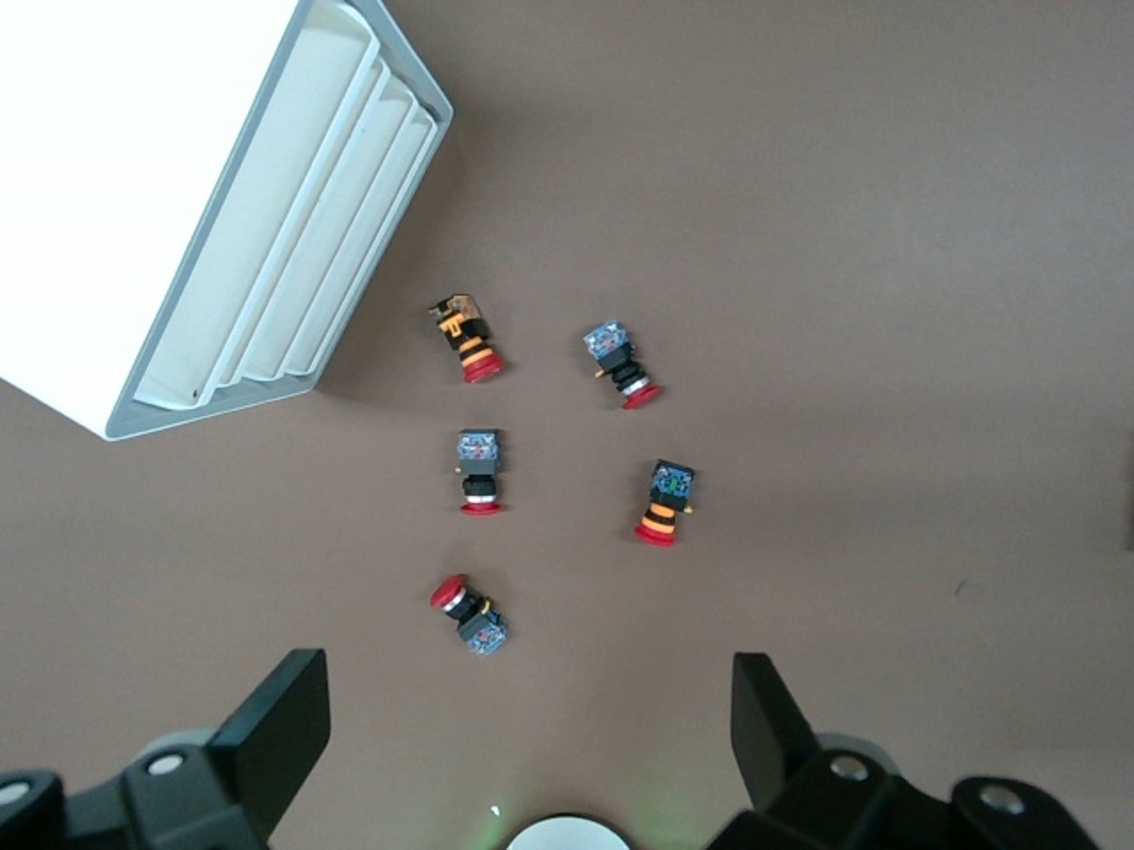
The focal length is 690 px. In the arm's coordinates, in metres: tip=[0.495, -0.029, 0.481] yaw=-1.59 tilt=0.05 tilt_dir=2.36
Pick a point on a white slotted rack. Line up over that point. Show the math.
White slotted rack: at (266, 229)
Going straight down, the gripper lands at: (581, 431)
Error right in the image ≈ -0.183 m
Error up in the image ≈ 0.155 m
Image right, in the arm's axes = (cos(yaw), sin(yaw)) = (cos(-1.59), sin(-1.59)) = (-0.019, -1.000)
Image up, in the arm's axes = (-sin(yaw), cos(yaw)) = (1.000, -0.019)
Move = error right × image right + error up × image up = -0.183 × (-0.019, -1.000) + 0.155 × (1.000, -0.019) = (0.158, 0.180) m
Target = tip + move = (0.495, -0.029) + (0.158, 0.180) = (0.653, 0.151) m
Distance to move = √(0.158² + 0.180²) = 0.240 m
Lined up already (within 0.02 m)? 0.240 ≥ 0.02, so no
